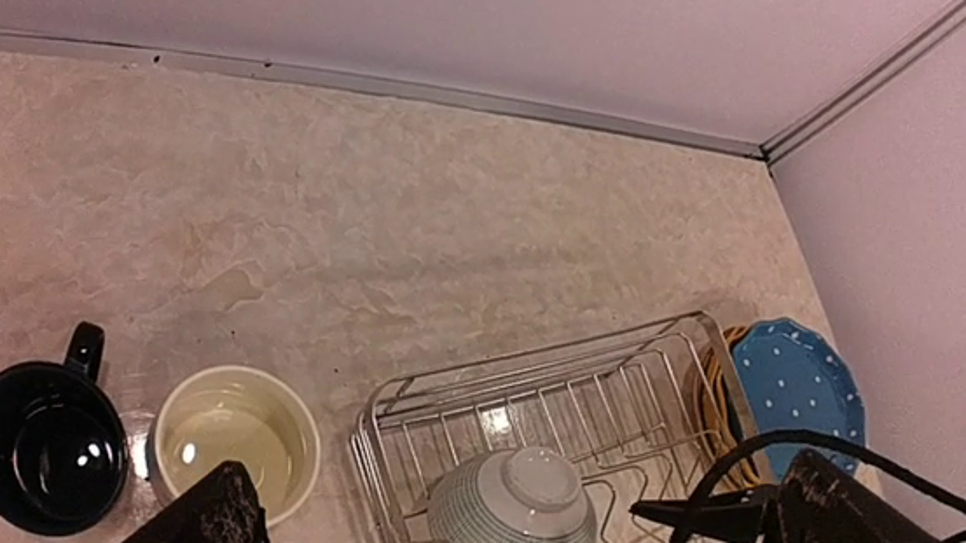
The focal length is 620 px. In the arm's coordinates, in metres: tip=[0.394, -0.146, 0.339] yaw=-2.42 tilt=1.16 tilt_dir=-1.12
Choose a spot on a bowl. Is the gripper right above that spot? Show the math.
Bowl: pixel (510, 514)
Spot straight below the gripper: (243, 539)
Error right in the picture ≈ 0.133 m
Error up in the picture ≈ 0.026 m
Picture right, in the arm's axes = (cos(yaw), sin(yaw)) = (cos(-2.42), sin(-2.42)) = (-0.751, -0.661)
Picture up, in the arm's axes = (-sin(yaw), cos(yaw)) = (0.661, -0.751)
Move = error right × picture right + error up × picture up = 0.133 × (-0.751, -0.661) + 0.026 × (0.661, -0.751) = (-0.083, -0.107) m
Goal = tip + move = (0.394, -0.146) + (-0.083, -0.107) = (0.311, -0.253) m
Distance to move = √((-0.083)² + (-0.107)²) = 0.135 m
Lined up (within 0.02 m)? 0.135 ≥ 0.02, so no
